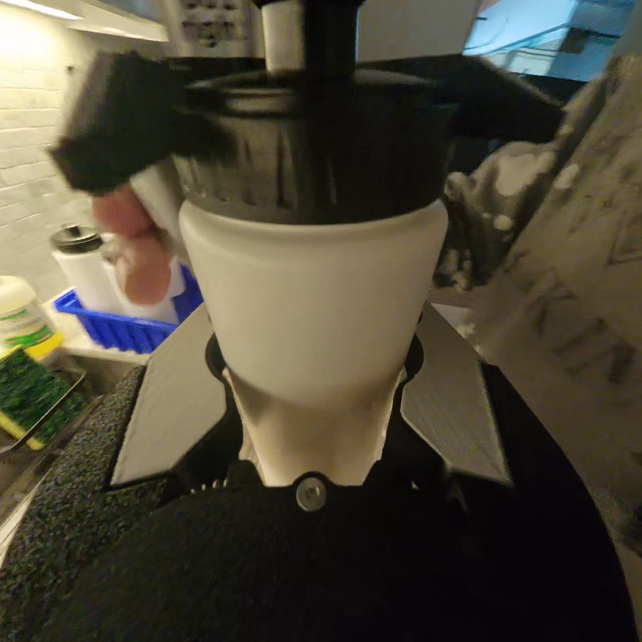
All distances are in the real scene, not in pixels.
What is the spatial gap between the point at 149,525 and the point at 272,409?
45 mm

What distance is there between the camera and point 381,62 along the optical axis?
0.08 m

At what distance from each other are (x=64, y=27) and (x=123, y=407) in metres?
0.92

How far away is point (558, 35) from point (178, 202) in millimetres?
6169

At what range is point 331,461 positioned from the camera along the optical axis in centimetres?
10.9

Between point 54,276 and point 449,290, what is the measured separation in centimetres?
81.1

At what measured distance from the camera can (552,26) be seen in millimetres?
3704

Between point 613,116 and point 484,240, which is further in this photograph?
point 484,240

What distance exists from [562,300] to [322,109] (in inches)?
9.17

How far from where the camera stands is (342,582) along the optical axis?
0.04 m

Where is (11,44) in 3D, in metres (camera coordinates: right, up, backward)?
(-0.541, 0.482, -0.471)

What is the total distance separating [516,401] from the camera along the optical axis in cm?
7.6

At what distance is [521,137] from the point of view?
6.5cm

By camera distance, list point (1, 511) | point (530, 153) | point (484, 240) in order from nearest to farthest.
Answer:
point (530, 153)
point (484, 240)
point (1, 511)

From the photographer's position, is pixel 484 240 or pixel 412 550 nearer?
pixel 412 550

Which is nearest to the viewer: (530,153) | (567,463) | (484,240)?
(567,463)

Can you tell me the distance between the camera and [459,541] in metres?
0.05

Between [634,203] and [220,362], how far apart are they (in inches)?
9.68

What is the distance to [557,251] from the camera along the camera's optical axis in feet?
0.68

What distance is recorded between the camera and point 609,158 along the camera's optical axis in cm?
17.3

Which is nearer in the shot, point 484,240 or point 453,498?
point 453,498

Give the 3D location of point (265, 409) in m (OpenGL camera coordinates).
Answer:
(-0.019, -0.030, -0.092)

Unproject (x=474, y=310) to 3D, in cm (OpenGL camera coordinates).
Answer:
(16.6, 1.1, -29.5)
